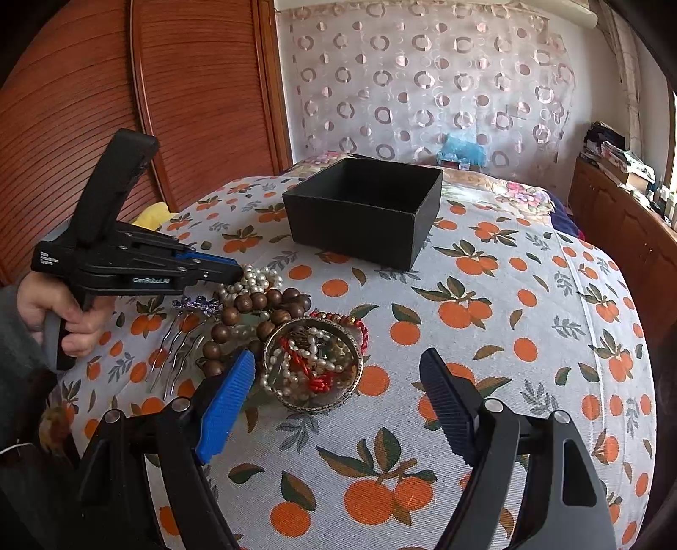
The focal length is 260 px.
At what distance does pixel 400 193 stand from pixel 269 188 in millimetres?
232

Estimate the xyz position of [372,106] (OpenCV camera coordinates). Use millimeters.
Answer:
(282, -1411, 1695)

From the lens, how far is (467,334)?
0.167m

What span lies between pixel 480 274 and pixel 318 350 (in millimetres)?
158

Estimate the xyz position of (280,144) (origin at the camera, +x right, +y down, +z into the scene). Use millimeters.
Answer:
(-327, -816, 1328)

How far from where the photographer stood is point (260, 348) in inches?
6.11

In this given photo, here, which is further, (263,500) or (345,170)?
(345,170)

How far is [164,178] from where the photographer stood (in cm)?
74.8

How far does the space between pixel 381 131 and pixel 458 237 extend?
1.975 metres

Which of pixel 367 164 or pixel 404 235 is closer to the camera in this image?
pixel 404 235

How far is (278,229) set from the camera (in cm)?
29.7

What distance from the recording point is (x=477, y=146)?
61.34 inches

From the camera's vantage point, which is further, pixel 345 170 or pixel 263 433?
pixel 345 170

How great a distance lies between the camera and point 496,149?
4.942 feet

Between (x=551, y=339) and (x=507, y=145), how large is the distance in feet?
6.601

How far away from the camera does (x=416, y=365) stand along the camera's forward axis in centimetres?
15.6

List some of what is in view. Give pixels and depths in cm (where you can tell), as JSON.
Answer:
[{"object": "circle-patterned curtain", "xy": [423, 85], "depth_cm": 143.3}, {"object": "gold bangle", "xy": [315, 364]}, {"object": "white pearl necklace", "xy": [254, 281]}, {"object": "purple hair comb", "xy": [191, 322], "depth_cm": 20.1}]

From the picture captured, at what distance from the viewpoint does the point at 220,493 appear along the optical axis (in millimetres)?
101
